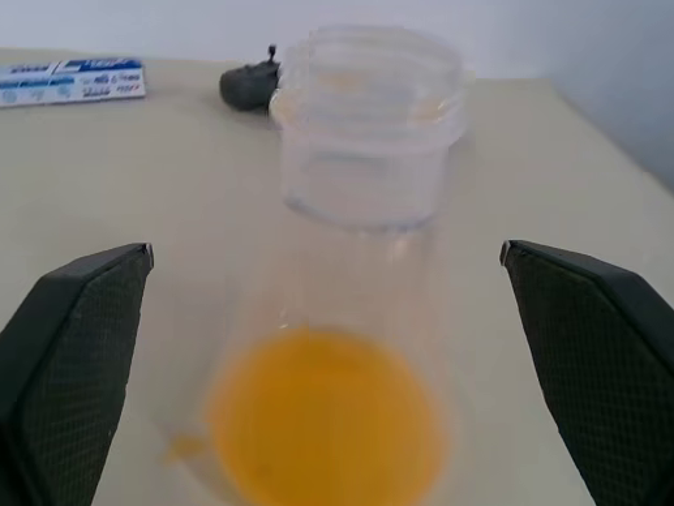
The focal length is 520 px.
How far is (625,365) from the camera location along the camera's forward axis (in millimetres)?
69

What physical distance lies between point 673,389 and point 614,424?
1.2 cm

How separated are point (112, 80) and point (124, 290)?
51.5 cm

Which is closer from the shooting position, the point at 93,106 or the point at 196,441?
the point at 196,441

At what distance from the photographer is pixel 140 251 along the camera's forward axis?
0.312 ft

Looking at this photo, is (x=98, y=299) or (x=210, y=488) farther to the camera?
(x=210, y=488)

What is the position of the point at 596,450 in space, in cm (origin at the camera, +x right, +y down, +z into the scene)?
(3.6, 2.7, 7.4)

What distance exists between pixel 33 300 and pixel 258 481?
0.153 meters

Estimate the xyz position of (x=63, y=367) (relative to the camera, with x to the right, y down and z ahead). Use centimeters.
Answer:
(-3.4, 1.4, 6.2)

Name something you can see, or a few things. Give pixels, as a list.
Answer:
- clear flask [372,116]

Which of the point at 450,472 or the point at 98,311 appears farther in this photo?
the point at 450,472

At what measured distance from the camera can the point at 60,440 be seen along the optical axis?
0.062 m

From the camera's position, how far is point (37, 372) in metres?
0.057

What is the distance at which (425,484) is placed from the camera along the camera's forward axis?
20.3 centimetres

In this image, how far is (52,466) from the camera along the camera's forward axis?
60 mm

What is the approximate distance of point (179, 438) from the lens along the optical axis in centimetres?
20.9

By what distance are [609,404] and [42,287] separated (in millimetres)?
79

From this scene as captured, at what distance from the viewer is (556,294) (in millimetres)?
85
